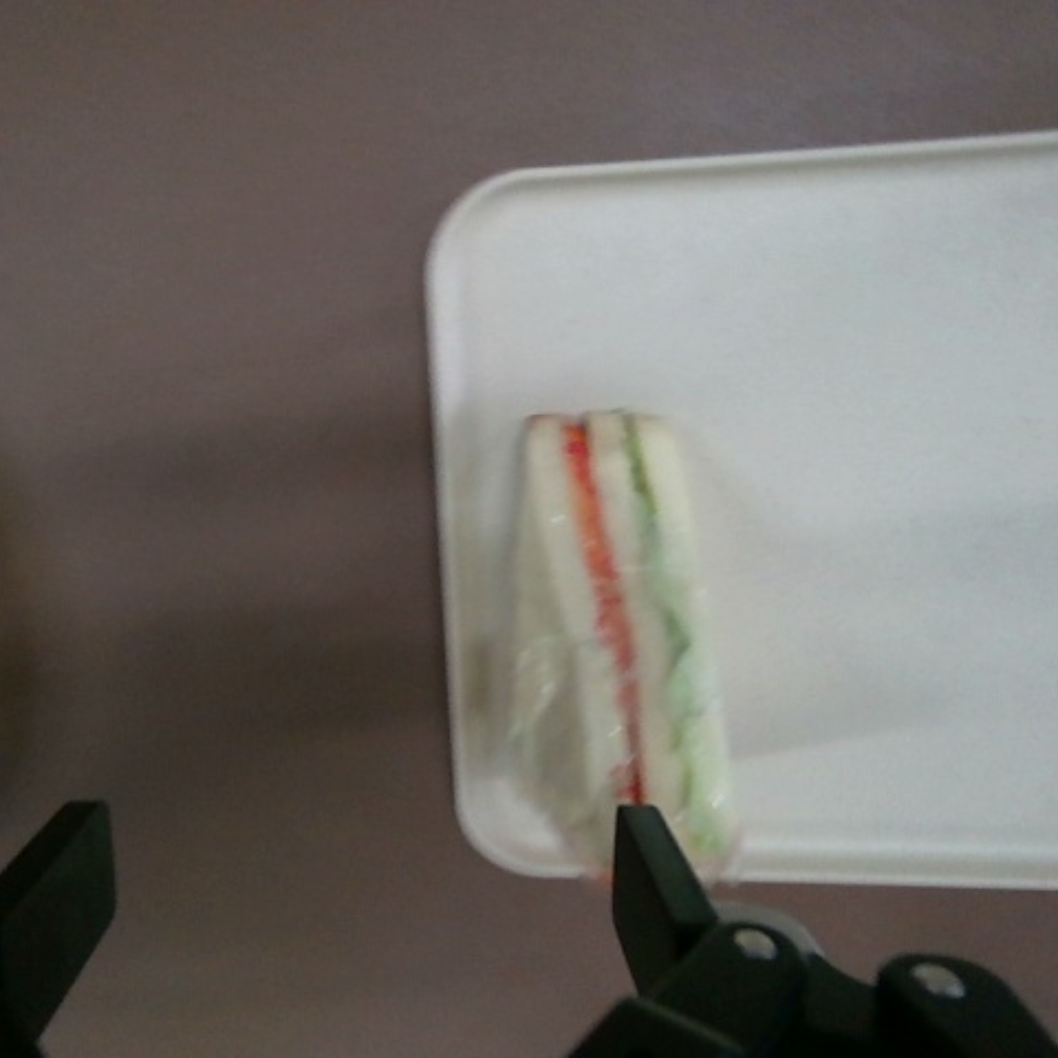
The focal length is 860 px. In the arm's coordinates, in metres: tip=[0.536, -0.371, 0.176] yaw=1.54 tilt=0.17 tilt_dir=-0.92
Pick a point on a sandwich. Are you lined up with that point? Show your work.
Sandwich: pixel (622, 627)
Where the gripper would land: (456, 564)
Error right in the image ≈ 0.057 m
Error up in the image ≈ -0.001 m
Image right, in the arm's axes = (cos(yaw), sin(yaw)) = (cos(1.54), sin(1.54)) = (0.031, 1.000)
Image up, in the arm's axes = (-sin(yaw), cos(yaw)) = (-1.000, 0.031)
Move = error right × image right + error up × image up = 0.057 × (0.031, 1.000) + (-0.001) × (-1.000, 0.031) = (0.003, 0.057) m
Target = tip + move = (0.536, -0.371) + (0.003, 0.057) = (0.539, -0.314) m
Length of the move = √(0.003² + 0.057²) = 0.057 m
Lined up (within 0.02 m)? 0.057 ≥ 0.02, so no
